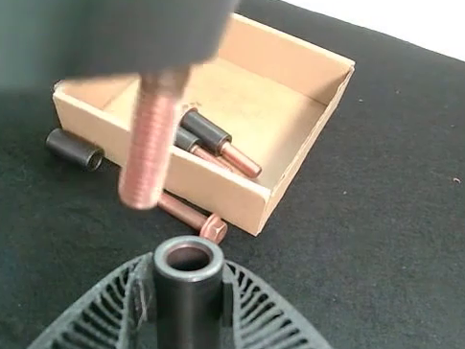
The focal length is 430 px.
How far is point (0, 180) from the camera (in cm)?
27.7
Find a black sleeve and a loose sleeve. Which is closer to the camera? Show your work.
Black sleeve: at (187, 308), depth ≈ 11.8 cm
Loose sleeve: at (74, 150), depth ≈ 28.3 cm
Comparison: 11.8 < 28.3
Closer: black sleeve
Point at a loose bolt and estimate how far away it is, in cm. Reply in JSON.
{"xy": [191, 218], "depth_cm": 26.5}
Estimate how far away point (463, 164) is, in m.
0.33
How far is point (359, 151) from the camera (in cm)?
32.5
